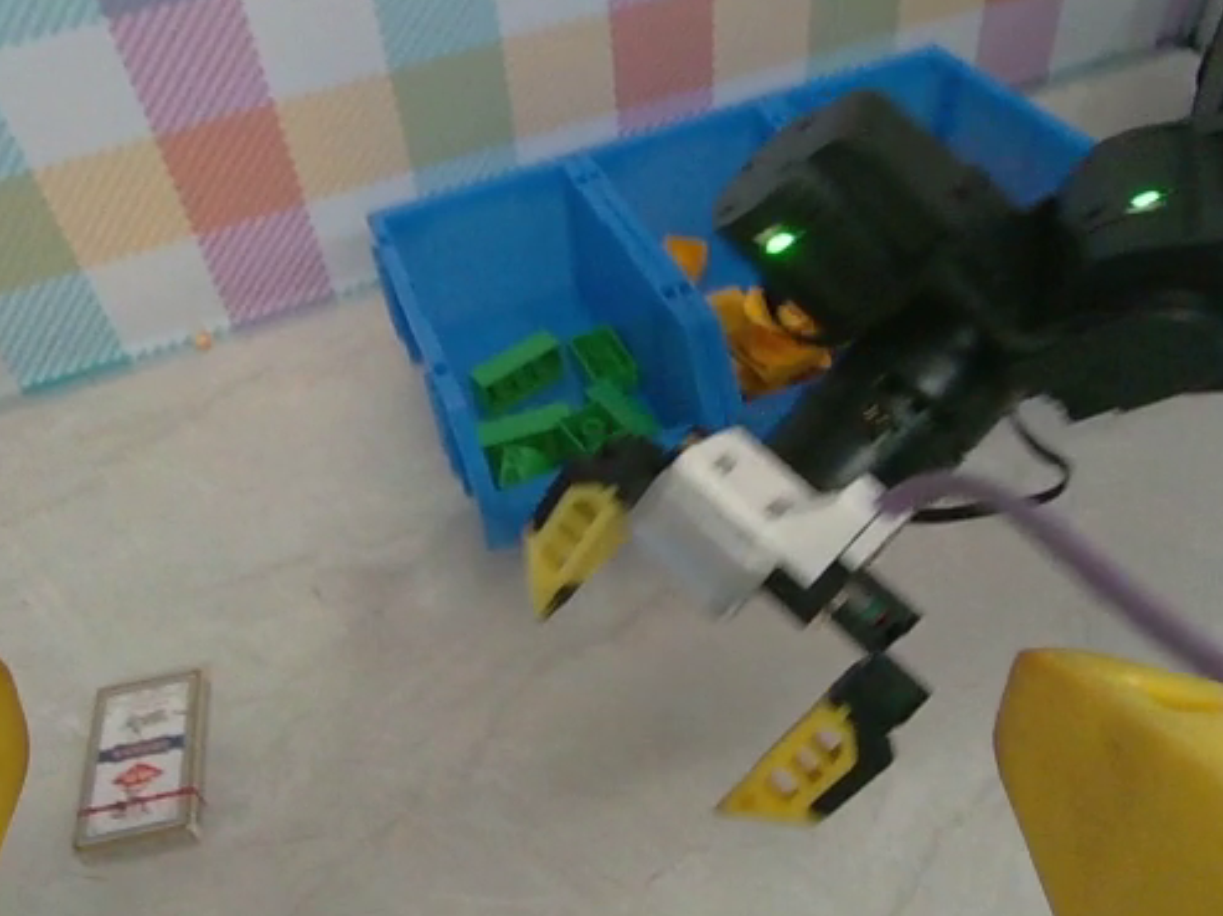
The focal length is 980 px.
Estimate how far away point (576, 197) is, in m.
0.669
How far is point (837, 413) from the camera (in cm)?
34.2
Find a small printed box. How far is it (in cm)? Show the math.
Pixel: (142, 795)
Edges: (137, 845), (145, 681)
Span in the image = √((145 − 137)² + (845 − 681)²) = 164 px
Physical span ≈ 8.5 cm
Distance from the camera = focal length × physical span ÷ span in the image = 980 × 8.5 ÷ 164 = 50.8 cm
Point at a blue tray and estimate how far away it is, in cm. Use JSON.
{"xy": [549, 246], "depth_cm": 70.5}
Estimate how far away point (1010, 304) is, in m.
0.305
